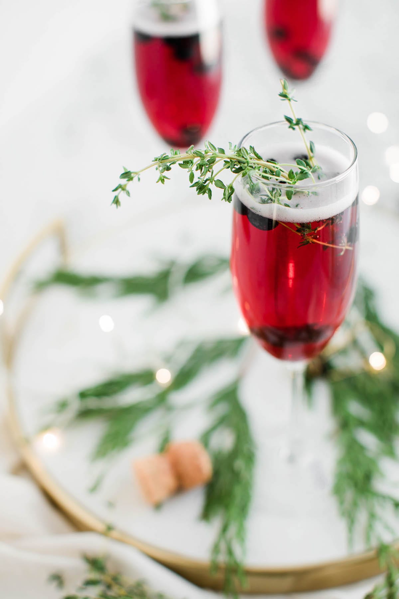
The glass rim near (318, 126) sits 17.6 in from the camera.
Judging by eye, the champagne flute near (298, 251) is 16.8 in from the camera.
The cedar sprig near (140, 281) appears at a camera distance of 25.4 in.
The spot at (290, 66) sits 25.8 in from the camera.
